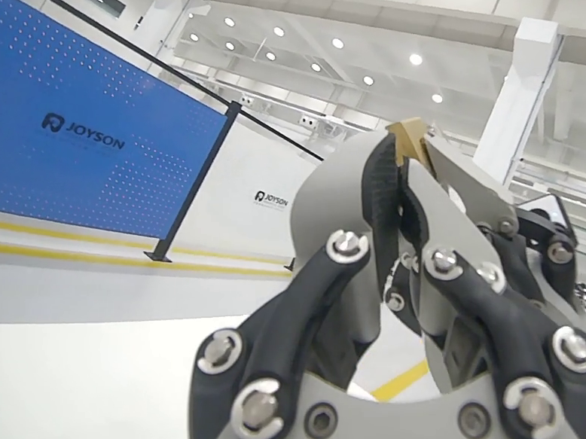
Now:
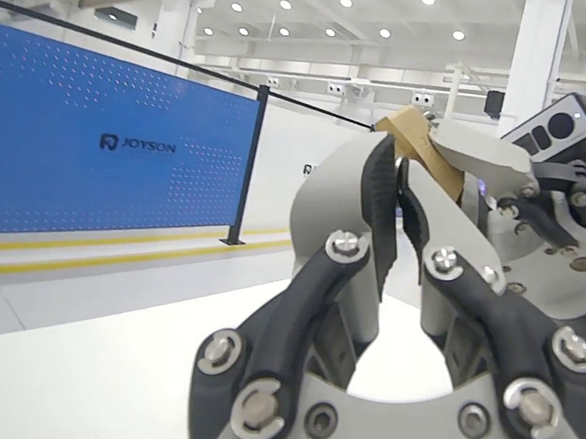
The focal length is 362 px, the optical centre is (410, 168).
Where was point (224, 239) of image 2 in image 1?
[149, 253]
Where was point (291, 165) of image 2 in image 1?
[241, 188]
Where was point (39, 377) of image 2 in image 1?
out of view
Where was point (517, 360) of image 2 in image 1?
on the gripper
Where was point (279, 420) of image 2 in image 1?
on the gripper
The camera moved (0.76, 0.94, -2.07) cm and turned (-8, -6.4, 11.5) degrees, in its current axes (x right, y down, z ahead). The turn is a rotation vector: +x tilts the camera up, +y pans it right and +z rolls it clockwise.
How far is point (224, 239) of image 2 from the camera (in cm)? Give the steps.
Match in image 1: (149, 253)
Lens distortion: too large to triangulate
Depth by eye ≈ 223.7 cm
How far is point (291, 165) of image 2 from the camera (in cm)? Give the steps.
Match in image 1: (241, 188)
Lens distortion: small
Corrected for the turn = (241, 188) rotated by (8, 6.4, -11.5) degrees = (290, 166)
Shift in x = 290 - 291 = -1 px, too small to triangulate
Depth by eye ≈ 259.0 cm
